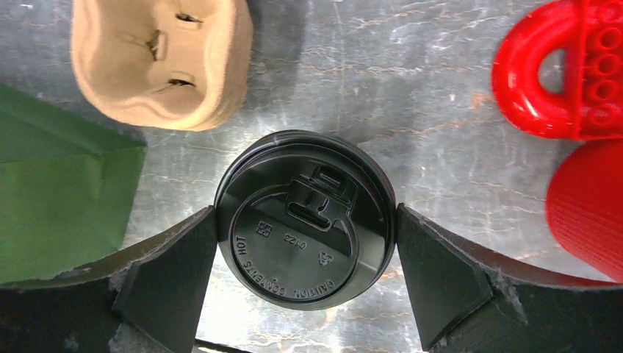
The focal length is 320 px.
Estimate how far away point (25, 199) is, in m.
0.185
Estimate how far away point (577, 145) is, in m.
0.235
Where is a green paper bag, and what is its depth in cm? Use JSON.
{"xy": [70, 163], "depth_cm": 20.7}
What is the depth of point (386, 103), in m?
0.249
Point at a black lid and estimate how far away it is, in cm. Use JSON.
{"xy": [305, 201], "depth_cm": 13.6}
